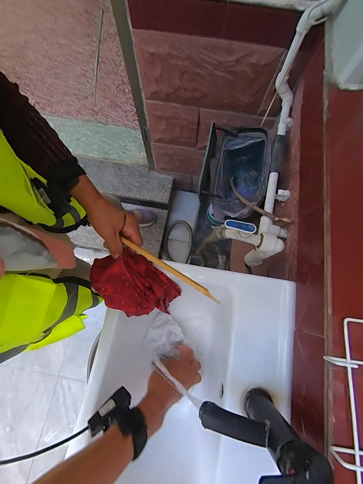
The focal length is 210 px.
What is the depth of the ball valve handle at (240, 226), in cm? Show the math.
Edges: (224, 222), (256, 230)
Physical size ~ 6.0 cm
Apparent size = sqrt((256 - 224)**2 + (230 - 222)**2) = 33 px
Distance = focal length * physical size / apparent size = 210 * 6.0 / 33 = 38.2 cm
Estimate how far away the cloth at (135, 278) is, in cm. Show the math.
Edges: (92, 265), (169, 313)
Physical size ~ 18.0 cm
Apparent size = sqrt((169 - 92)**2 + (313 - 265)**2) = 91 px
Distance = focal length * physical size / apparent size = 210 * 18.0 / 91 = 41.5 cm
